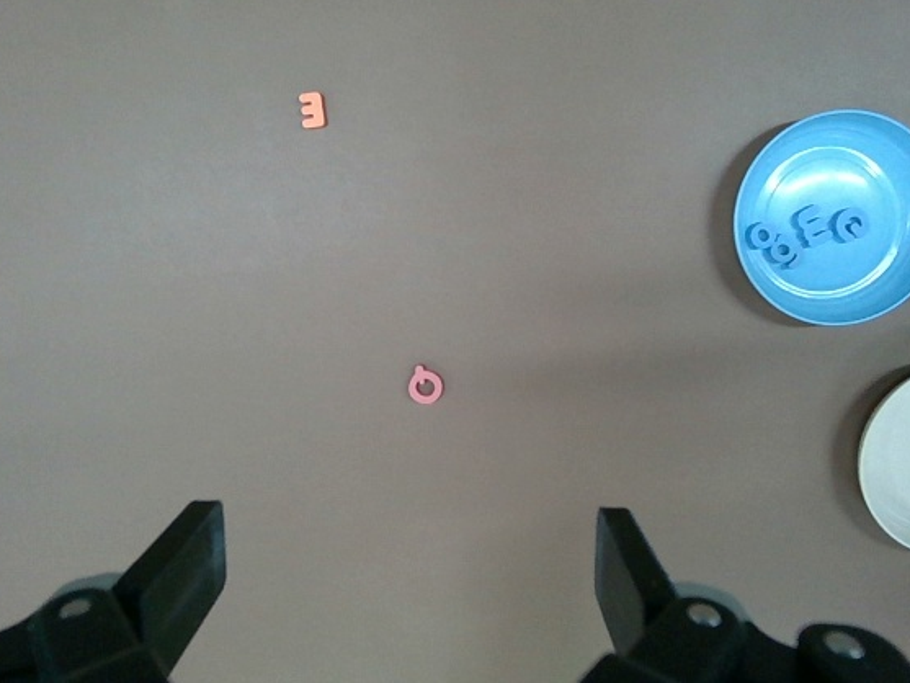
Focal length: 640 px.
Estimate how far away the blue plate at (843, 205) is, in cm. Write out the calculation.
Actual span ≈ 19.5 cm
Edge pixels: (841, 111), (841, 324)
Span in the image = 324 - 111 = 213 px
Distance = focal length · actual span / span in the image = 640 · 19.5 / 213 = 58.6 cm
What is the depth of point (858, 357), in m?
0.617
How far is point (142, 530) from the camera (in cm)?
63.9
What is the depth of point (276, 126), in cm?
59.7
